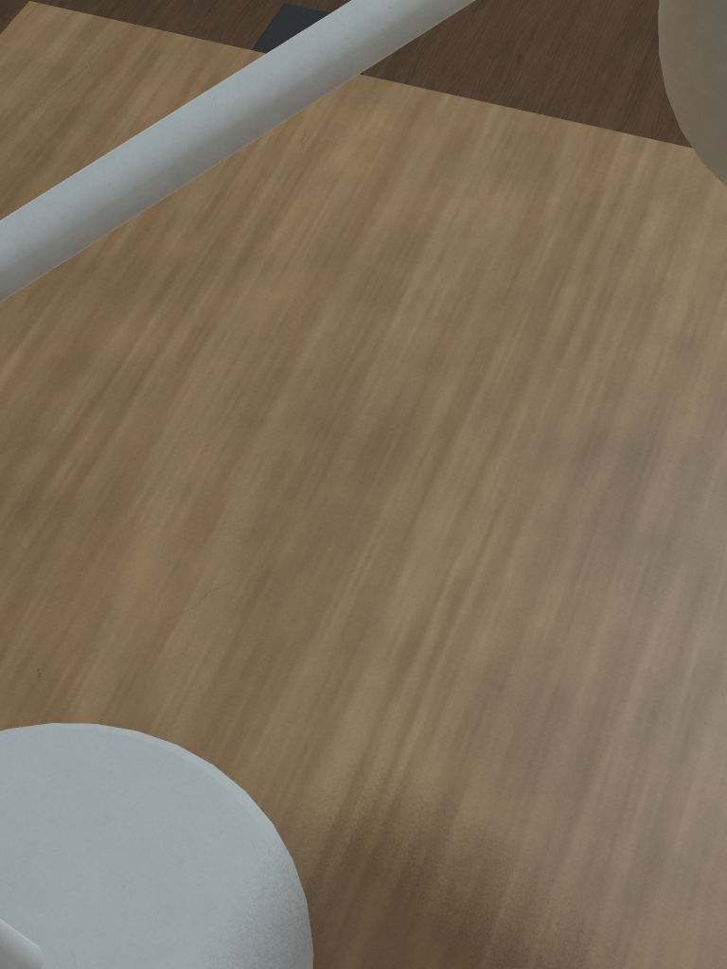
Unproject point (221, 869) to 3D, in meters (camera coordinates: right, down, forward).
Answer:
(-0.042, 0.114, 0.478)

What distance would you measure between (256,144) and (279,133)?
0.013 m

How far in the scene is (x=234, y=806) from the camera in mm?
491

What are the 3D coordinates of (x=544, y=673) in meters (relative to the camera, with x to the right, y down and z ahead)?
(0.061, 0.064, 0.542)

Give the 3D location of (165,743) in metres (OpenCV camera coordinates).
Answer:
(-0.063, 0.082, 0.509)

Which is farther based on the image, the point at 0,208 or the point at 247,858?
the point at 0,208

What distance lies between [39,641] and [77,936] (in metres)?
0.119

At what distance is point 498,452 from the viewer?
0.604m

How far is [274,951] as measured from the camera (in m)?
0.461

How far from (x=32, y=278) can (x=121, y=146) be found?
29mm

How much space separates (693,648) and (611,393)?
0.392 ft

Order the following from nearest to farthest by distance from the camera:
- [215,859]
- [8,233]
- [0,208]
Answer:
[8,233] < [215,859] < [0,208]

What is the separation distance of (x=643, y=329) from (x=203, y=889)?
296mm

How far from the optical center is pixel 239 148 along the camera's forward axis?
29.1cm

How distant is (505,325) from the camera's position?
646mm

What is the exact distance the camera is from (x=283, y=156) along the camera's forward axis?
0.715 m

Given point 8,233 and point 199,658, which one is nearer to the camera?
point 8,233

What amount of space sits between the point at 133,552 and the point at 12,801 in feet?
0.371

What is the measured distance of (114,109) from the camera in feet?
2.419

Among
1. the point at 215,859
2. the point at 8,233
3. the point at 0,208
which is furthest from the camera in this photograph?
the point at 0,208

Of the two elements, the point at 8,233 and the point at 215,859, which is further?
the point at 215,859

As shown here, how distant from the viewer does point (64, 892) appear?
1.552ft

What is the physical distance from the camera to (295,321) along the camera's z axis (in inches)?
25.55
